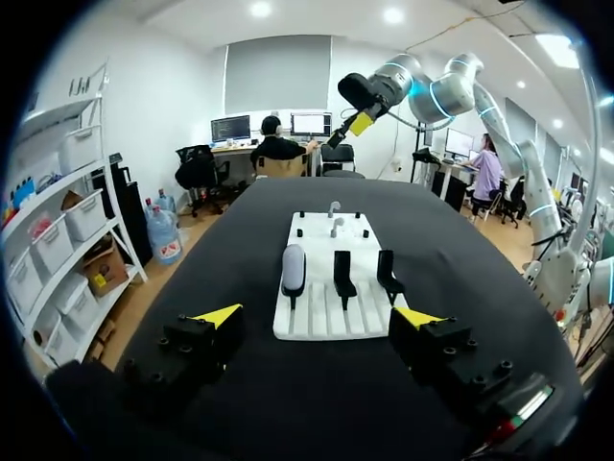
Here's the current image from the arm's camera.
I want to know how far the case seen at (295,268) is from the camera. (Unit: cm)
22.2 centimeters.
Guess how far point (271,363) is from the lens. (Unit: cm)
16.6 centimeters.
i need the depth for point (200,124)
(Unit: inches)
88.5 inches.
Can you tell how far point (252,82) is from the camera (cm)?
218.8 centimeters.
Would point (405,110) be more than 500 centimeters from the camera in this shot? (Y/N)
N.
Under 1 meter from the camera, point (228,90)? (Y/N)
N.
